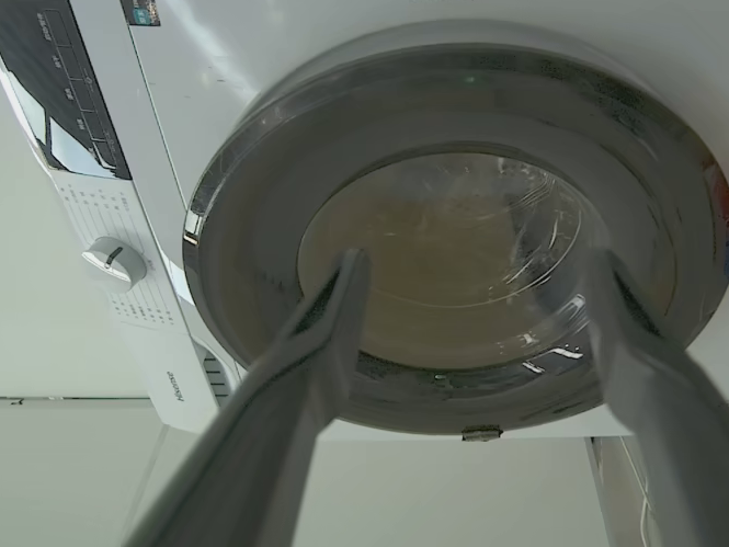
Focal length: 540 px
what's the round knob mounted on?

The knob is on the control panel of the white washing machine.

Work out how far the point at (359, 129) is from the camera's viewpoint. Use millimetres.

About 385 millimeters.

What's the depth of the point at (81, 319) in this frame, in millimetres?

About 1602 millimeters.

From this vantage point, how far off is the door at pixel (450, 208), in millimetres?

About 530 millimeters.

Which is closer to the camera if you compare the point at (508, 239) and the point at (429, 372)?

The point at (508, 239).

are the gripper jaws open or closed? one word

Open

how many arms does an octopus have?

Eight arms

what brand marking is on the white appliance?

It has the name Hisense printed on it.

